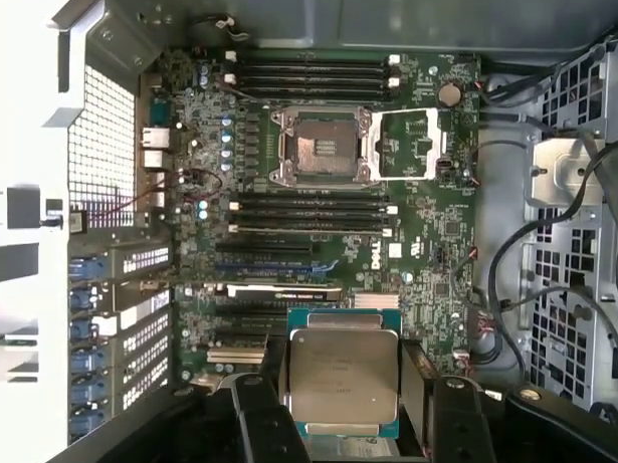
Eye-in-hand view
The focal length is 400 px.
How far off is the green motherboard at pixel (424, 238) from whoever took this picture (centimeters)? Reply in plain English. Looks like 37.7cm.
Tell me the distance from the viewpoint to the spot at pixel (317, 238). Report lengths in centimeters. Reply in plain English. The camera is 37.7cm from the spot at pixel (317, 238).
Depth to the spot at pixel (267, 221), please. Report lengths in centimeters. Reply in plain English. Close to 37.3cm.
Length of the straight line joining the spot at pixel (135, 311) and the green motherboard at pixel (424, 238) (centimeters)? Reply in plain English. Somewhere around 26.0cm.
